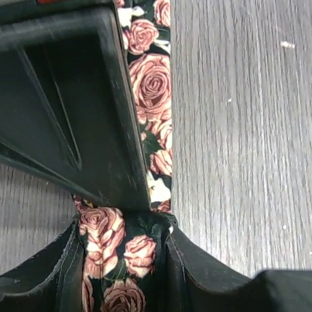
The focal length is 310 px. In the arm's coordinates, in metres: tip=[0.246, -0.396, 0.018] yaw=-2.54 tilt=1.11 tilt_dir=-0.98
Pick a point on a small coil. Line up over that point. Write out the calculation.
Small coil: pixel (121, 267)
Spot straight below the gripper: (124, 224)
Error right in the picture: about -0.001 m
Error up in the picture: about -0.020 m
Picture right, in the arm's axes = (cos(yaw), sin(yaw)) = (cos(-2.54), sin(-2.54)) = (-0.824, -0.566)
Picture up, in the arm's axes = (-sin(yaw), cos(yaw)) = (0.566, -0.824)
Move = error right * picture right + error up * picture up = -0.001 * (-0.824, -0.566) + (-0.020) * (0.566, -0.824) = (-0.010, 0.017) m
New position = tip + move = (0.246, -0.396) + (-0.010, 0.017) = (0.236, -0.379) m
Length of the move = sqrt((-0.010)^2 + 0.017^2) = 0.01972 m
Lined up before the move (within 0.02 m)? 0.01972 < 0.02, so yes
